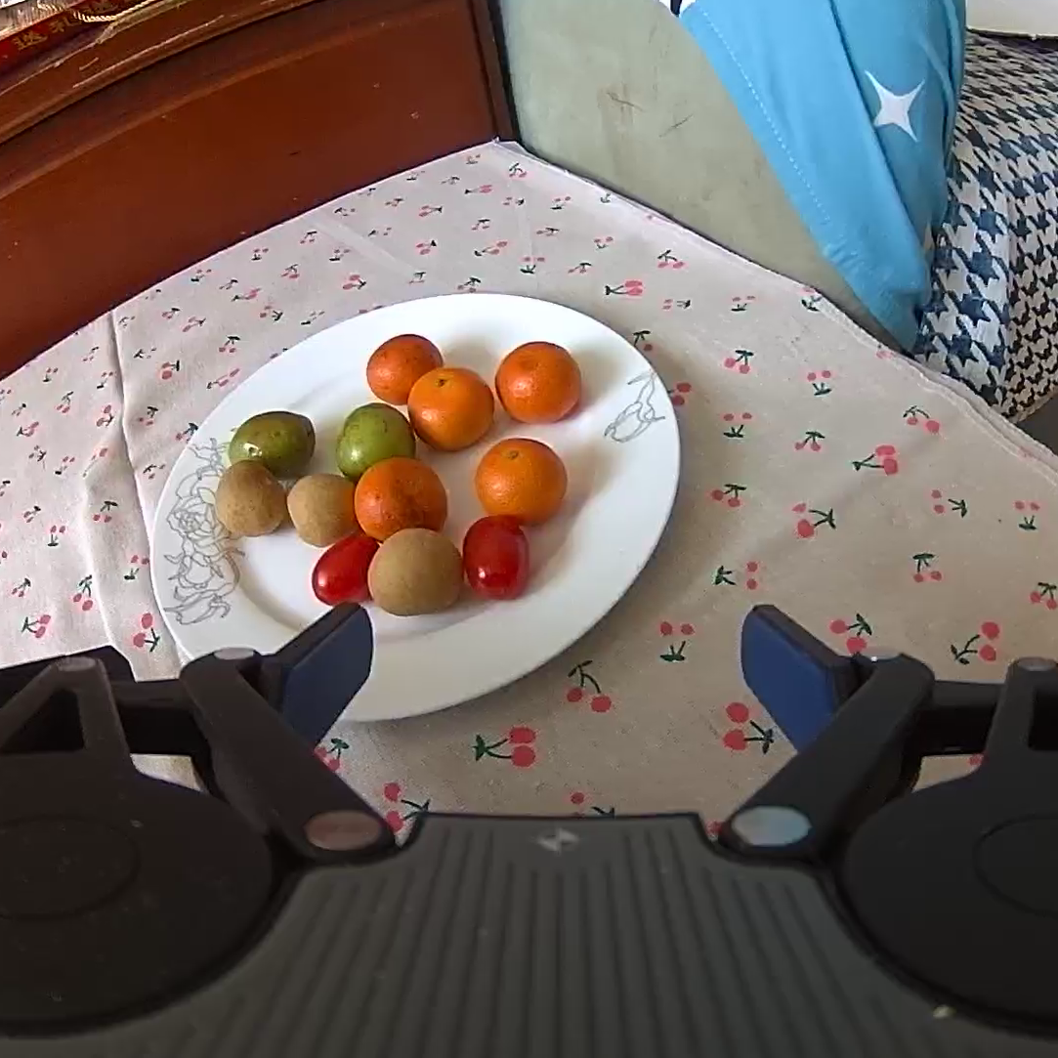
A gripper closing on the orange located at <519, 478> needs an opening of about 31 mm.
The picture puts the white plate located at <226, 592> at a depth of 237 mm.
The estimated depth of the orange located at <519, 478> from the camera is 233 mm.
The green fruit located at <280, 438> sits 265 mm from the camera.
